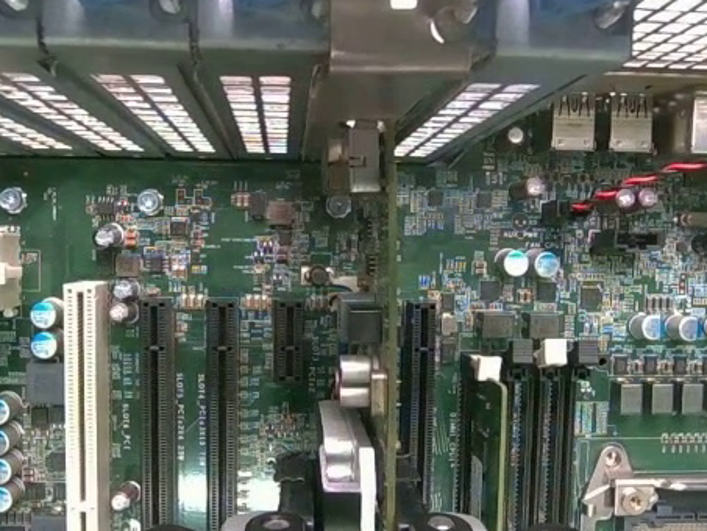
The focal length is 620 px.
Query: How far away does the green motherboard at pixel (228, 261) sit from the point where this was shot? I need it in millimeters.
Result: 191 mm from the camera.
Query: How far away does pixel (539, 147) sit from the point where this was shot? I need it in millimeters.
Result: 196 mm from the camera.
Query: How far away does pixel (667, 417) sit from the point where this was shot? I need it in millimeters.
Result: 208 mm from the camera.
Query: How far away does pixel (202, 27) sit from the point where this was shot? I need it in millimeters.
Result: 84 mm from the camera.
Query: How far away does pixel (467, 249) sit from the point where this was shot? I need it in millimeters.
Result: 199 mm from the camera.
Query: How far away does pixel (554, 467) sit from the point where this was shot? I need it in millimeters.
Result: 201 mm from the camera.
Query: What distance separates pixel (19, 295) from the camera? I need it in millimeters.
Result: It's 182 mm away.
